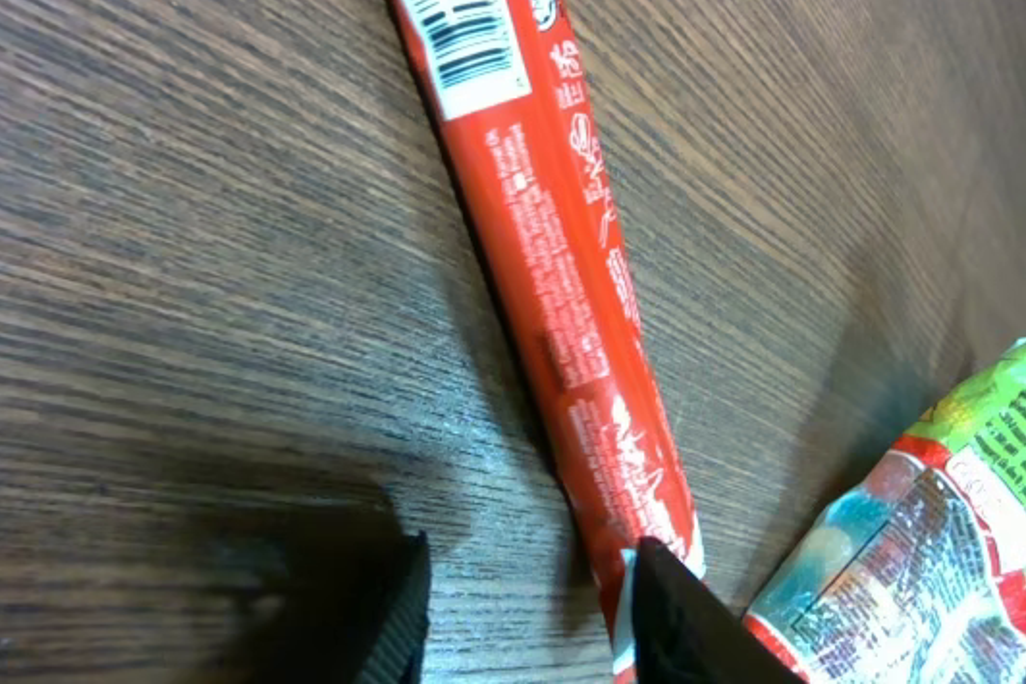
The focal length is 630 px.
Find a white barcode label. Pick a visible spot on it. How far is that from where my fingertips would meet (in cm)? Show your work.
Where the fingertips would meet: pixel (525, 564), depth ≈ 9.5 cm
White barcode label: pixel (461, 18), depth ≈ 8.1 cm
Ahead = object depth − fingertip depth = 8.1 − 9.5 = -1.4 cm
Right of the fingertips ≈ -0.8 cm
Down from the fingertips ≈ -7.6 cm
Total distance = √(ahead² + right² + down²) = √((-1.4)² + (-0.8)² + (-7.6)²) = 7.8 cm
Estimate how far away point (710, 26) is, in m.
0.13
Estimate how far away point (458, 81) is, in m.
0.08
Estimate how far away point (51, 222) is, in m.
0.06
